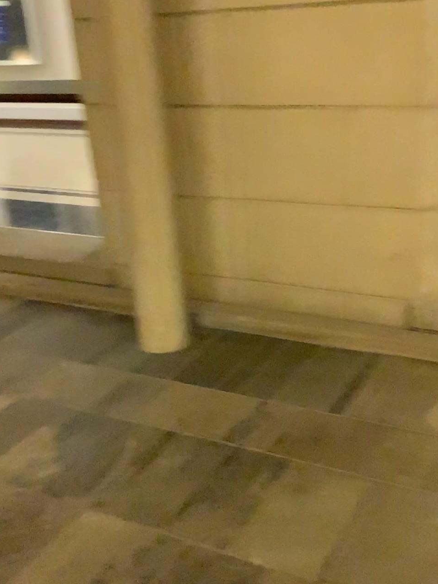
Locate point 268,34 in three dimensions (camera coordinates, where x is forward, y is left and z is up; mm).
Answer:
(3005, -202, 1050)

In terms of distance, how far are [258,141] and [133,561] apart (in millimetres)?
1913

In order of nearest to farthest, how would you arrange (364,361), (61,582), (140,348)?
(61,582) < (364,361) < (140,348)

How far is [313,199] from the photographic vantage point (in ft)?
10.4

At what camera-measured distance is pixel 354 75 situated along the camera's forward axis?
289 cm

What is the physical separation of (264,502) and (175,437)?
480 mm

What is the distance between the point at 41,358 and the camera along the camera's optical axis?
315cm

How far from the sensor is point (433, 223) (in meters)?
2.96

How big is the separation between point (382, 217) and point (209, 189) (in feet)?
2.74

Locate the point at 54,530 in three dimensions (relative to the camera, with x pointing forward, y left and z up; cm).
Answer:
(210, 47, -68)

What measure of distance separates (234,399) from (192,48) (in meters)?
1.55

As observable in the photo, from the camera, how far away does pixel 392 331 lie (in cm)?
306

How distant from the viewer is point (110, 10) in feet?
8.76

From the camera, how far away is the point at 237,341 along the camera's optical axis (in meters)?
3.17

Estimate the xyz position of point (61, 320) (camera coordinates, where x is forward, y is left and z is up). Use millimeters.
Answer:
(3529, 755, -137)

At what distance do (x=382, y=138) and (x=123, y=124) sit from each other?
1025mm

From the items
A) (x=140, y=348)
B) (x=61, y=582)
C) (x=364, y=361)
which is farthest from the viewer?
(x=140, y=348)

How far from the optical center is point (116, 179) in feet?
12.1

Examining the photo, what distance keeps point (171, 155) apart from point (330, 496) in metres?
1.86

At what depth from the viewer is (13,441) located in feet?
8.38

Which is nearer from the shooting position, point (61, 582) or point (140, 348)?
point (61, 582)
